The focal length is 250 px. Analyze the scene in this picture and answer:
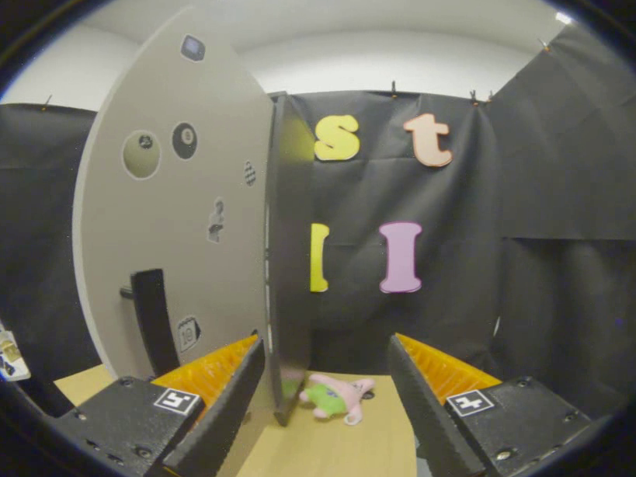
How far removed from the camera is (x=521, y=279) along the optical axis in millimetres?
672

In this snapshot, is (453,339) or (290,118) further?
(453,339)

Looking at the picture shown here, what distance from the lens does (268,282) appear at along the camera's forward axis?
18.09 inches

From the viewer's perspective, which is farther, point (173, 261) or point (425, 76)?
point (425, 76)

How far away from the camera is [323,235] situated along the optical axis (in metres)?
1.02

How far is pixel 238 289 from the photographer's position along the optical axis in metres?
0.36

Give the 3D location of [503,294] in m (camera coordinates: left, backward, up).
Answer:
(-0.709, -0.762, -0.239)

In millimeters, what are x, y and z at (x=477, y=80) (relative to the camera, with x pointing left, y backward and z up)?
(-780, -826, 919)

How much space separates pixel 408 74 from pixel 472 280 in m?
1.14

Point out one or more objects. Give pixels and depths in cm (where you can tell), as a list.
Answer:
- wooden tabletop [325, 464]
- shoe cabinet door [177, 216]: 23.0 cm

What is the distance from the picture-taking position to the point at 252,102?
361mm

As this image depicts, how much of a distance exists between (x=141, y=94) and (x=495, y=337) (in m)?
1.22

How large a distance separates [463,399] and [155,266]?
24.8 centimetres

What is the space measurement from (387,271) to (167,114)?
2.984ft

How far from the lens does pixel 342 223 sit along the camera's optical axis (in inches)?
39.37

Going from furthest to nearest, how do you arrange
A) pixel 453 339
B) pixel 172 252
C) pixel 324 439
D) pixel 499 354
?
pixel 453 339, pixel 499 354, pixel 324 439, pixel 172 252

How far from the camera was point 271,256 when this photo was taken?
0.46 metres

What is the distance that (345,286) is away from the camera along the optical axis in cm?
99.7
